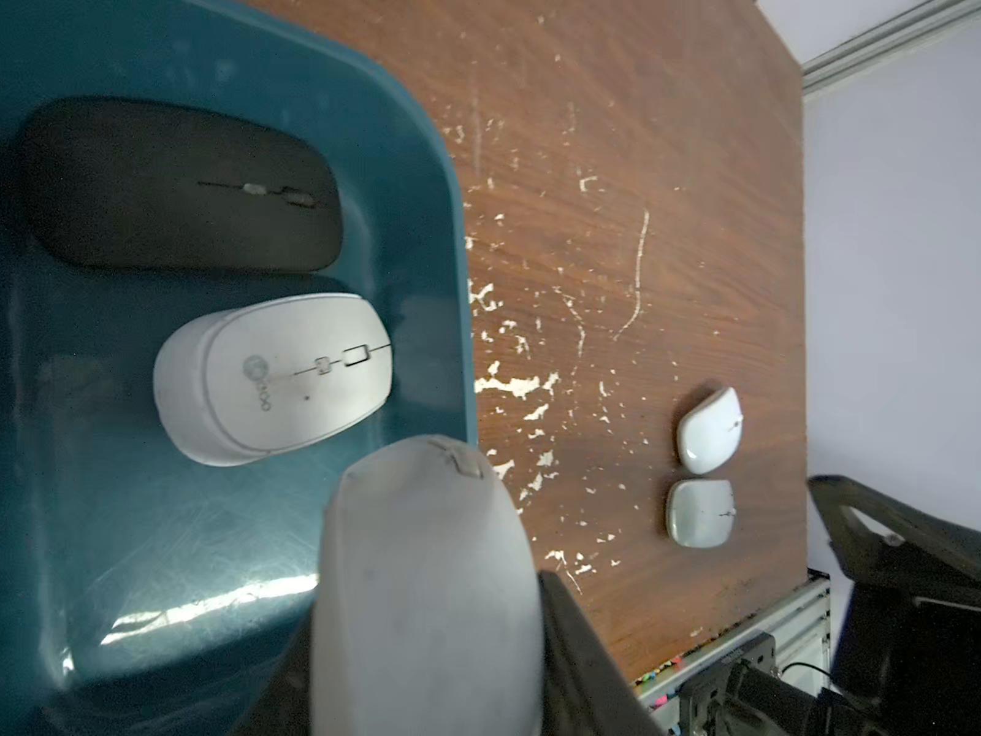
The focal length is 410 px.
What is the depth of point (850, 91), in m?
0.599
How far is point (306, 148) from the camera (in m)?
0.173
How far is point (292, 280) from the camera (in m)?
0.186
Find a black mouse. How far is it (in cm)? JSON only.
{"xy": [151, 185], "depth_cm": 13.9}
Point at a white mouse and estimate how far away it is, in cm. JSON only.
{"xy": [269, 374], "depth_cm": 15.3}
